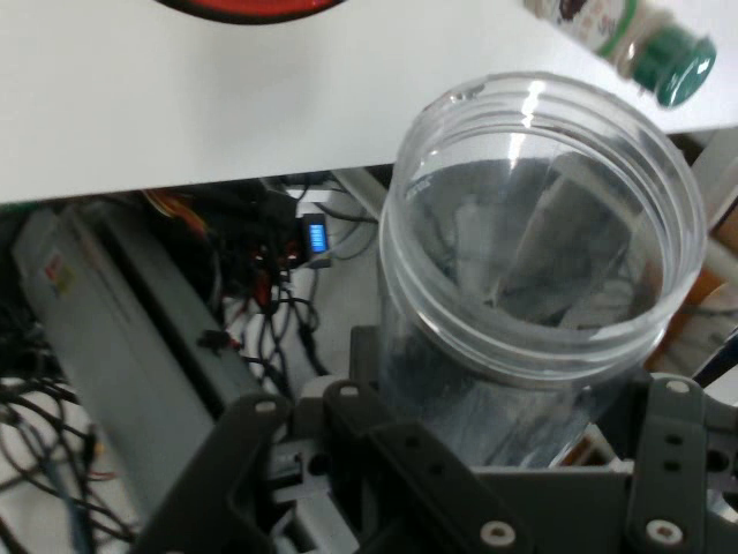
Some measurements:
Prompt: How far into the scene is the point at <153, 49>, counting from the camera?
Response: 10.8 in.

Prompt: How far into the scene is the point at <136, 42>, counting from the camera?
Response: 10.5 in.

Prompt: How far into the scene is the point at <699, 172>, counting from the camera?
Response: 44.7 in.

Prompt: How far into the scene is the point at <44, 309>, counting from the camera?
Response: 25.8 in.

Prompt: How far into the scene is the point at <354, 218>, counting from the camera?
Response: 53.2 in.

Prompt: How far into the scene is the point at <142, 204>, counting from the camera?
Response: 26.5 in.

